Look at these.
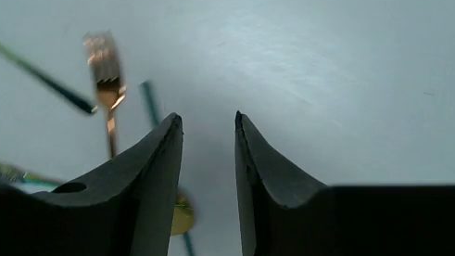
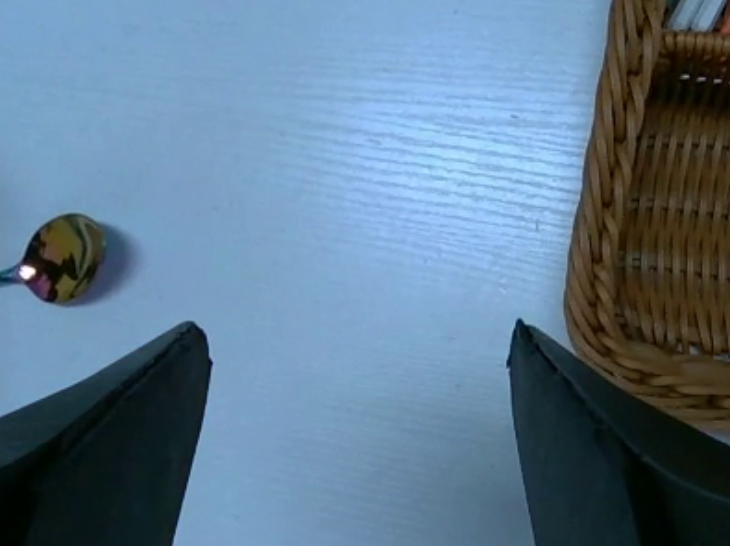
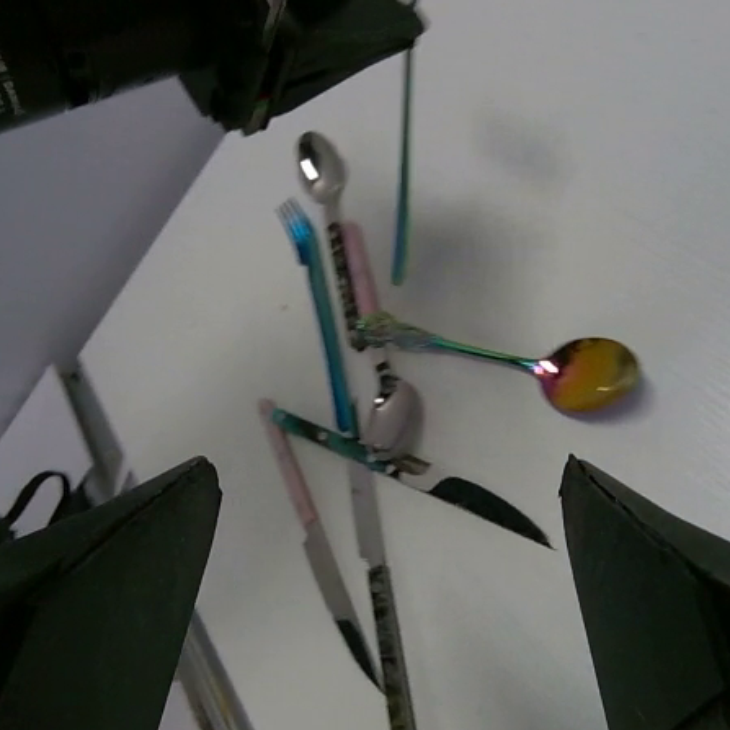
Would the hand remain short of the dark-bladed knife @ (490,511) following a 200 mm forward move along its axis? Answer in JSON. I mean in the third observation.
{"result": false}

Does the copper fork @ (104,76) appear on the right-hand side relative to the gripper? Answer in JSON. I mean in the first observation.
{"result": false}

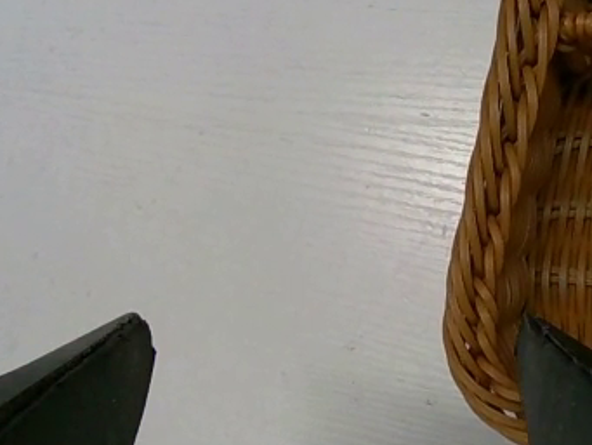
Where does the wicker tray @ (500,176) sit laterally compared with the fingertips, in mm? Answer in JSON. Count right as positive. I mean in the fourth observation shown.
{"right_mm": 48}

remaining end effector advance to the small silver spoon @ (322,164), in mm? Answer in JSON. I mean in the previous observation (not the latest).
{"result_mm": 391}

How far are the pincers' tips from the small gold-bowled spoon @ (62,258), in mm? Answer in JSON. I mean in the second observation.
{"result_mm": 236}

